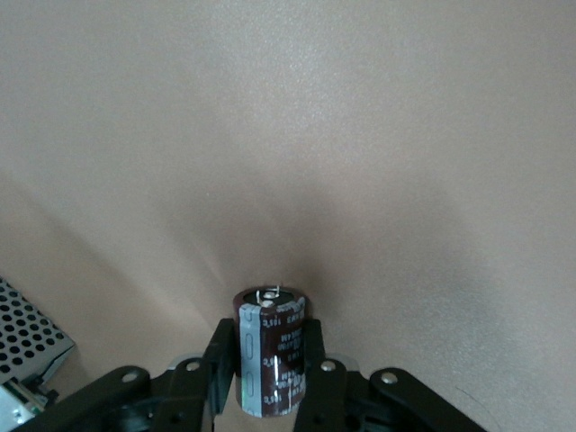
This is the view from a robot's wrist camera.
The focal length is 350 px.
Question: How far off is the dark brown electrolytic capacitor seen at 270,350 from whoever took this picture? A rough figure will do.
Answer: About 138 mm from the camera.

Question: Of the two, the spot at 276,63 and the spot at 166,378, which one is farther back?
Answer: The spot at 276,63.

Question: Between the dark brown electrolytic capacitor seen at 270,350 and the spot at 276,63, what's the distance? A rough figure will do.
Answer: Straight line: 119 mm.

Question: Estimate the camera's range to the spot at 357,303. A rough figure will do.
Answer: 159 mm, roughly.

Question: How much distance lies between the spot at 357,303 and the spot at 166,378, point to point? A rough figure will do.
Answer: That's roughly 85 mm.

Question: Give me the range from the camera to the spot at 257,171. A rough figure will do.
Answer: 155 mm, roughly.

